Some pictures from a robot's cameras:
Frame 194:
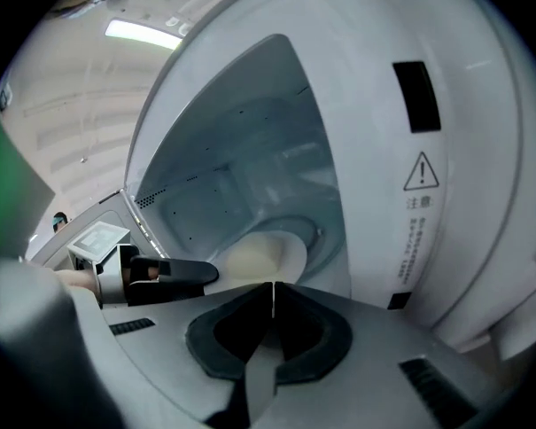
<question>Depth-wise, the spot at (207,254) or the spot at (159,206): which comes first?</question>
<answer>The spot at (159,206).</answer>
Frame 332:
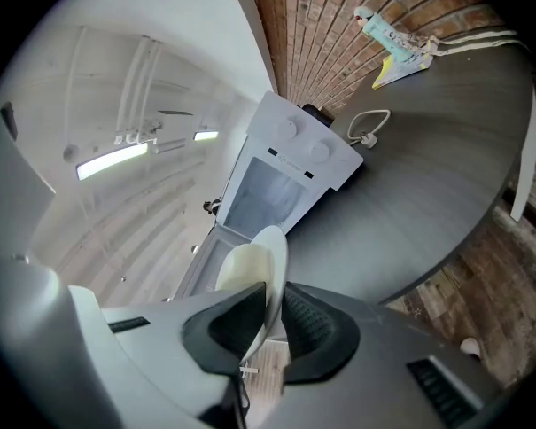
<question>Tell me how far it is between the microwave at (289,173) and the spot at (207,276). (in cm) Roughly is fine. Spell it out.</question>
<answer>Thirty-eight centimetres.</answer>
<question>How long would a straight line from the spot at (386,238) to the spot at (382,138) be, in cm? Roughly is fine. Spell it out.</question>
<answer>Twenty-four centimetres.</answer>
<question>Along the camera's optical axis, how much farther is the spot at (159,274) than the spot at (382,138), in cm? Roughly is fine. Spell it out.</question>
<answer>Four hundred fifteen centimetres.</answer>
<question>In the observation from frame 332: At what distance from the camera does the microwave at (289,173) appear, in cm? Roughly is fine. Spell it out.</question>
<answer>Thirty-two centimetres.</answer>
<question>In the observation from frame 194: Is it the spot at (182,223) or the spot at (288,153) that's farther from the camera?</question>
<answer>The spot at (288,153).</answer>
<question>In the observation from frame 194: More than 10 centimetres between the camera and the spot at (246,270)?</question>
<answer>Yes.</answer>
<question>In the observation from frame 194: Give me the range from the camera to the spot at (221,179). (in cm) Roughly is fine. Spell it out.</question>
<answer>Thirty-four centimetres.</answer>
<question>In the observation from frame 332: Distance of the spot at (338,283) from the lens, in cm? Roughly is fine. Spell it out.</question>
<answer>Nineteen centimetres.</answer>
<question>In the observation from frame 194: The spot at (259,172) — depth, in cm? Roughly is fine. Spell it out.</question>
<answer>Thirty-six centimetres.</answer>
